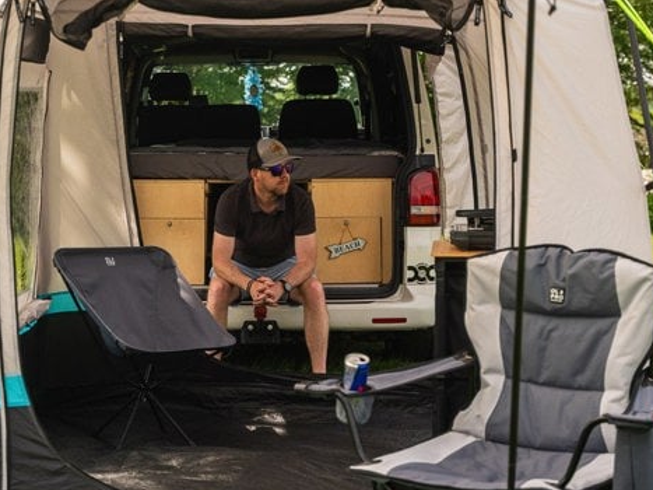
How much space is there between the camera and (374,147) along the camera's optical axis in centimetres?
695

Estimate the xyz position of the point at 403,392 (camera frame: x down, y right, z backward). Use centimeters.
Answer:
(71, 37, -649)

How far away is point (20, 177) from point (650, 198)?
9.30m

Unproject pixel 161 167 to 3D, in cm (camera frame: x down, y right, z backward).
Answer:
(-40, -84, -683)

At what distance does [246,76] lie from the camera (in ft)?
24.2

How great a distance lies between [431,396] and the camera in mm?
6431

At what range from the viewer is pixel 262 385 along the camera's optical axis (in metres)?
6.40

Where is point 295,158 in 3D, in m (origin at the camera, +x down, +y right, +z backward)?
(-0.42, -0.15, -6.61)

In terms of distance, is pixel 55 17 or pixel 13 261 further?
pixel 55 17

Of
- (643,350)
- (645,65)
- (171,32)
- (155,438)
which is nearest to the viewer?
(643,350)

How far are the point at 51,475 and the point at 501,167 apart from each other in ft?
6.42

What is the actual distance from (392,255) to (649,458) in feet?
10.7

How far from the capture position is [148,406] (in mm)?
6223

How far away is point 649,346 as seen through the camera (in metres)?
4.07

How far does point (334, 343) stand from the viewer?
7875 millimetres

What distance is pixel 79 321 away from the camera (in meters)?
6.56

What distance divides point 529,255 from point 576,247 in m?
0.31

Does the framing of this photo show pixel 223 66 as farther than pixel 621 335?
Yes

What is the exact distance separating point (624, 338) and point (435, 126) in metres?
3.04

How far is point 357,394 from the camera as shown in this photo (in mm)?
4104

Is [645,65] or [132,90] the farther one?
[645,65]

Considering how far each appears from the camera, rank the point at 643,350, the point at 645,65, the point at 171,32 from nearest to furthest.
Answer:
the point at 643,350 < the point at 171,32 < the point at 645,65

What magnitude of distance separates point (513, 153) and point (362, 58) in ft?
8.39
